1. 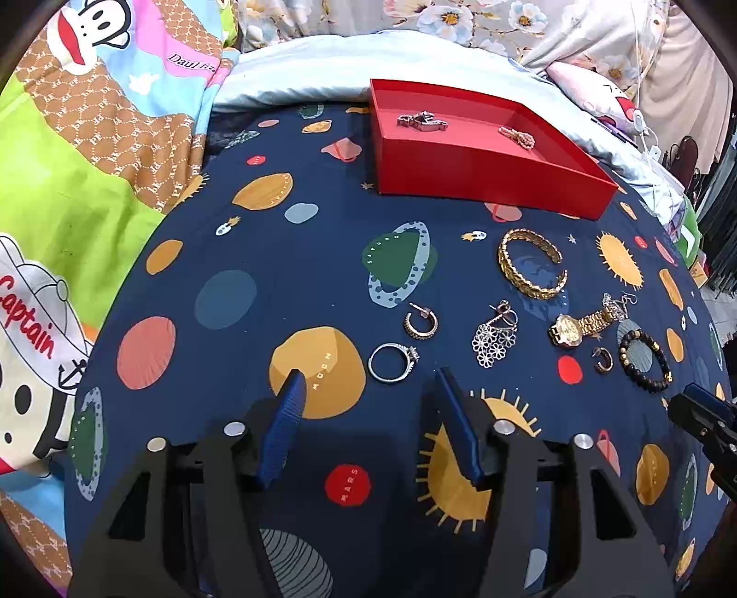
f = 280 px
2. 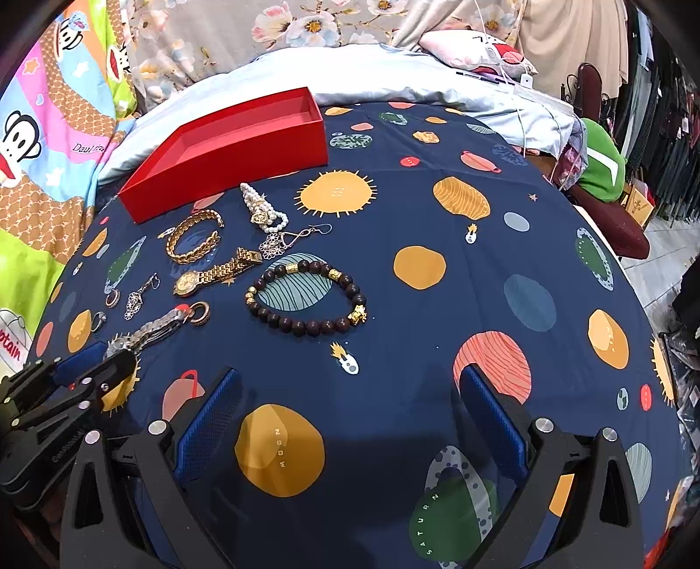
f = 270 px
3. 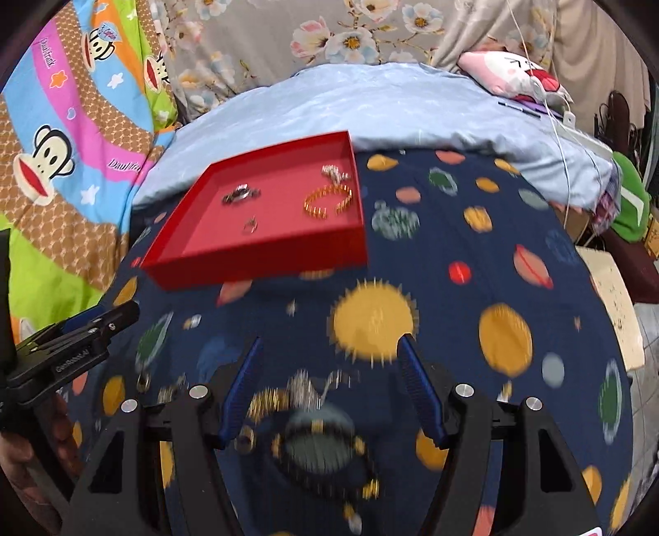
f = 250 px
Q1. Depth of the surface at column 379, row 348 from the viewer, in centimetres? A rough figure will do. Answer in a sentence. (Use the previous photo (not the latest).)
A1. The camera is 14 cm from the surface at column 379, row 348.

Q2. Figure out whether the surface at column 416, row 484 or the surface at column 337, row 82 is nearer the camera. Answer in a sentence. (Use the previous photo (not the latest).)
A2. The surface at column 416, row 484 is in front.

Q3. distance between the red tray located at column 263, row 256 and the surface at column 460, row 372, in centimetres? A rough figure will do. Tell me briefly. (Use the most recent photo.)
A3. Approximately 18 cm.

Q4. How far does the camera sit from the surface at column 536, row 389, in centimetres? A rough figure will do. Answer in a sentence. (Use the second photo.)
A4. The surface at column 536, row 389 sits about 11 cm away.

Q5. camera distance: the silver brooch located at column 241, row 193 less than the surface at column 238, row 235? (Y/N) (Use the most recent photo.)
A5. N

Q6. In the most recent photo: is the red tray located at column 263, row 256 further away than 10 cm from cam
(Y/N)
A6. Y

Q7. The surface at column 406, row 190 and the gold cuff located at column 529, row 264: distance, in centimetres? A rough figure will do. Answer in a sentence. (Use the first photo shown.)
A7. It comes to 11 cm.

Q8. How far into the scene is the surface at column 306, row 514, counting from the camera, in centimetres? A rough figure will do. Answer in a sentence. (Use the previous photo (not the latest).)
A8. It's roughly 9 cm from the lens.

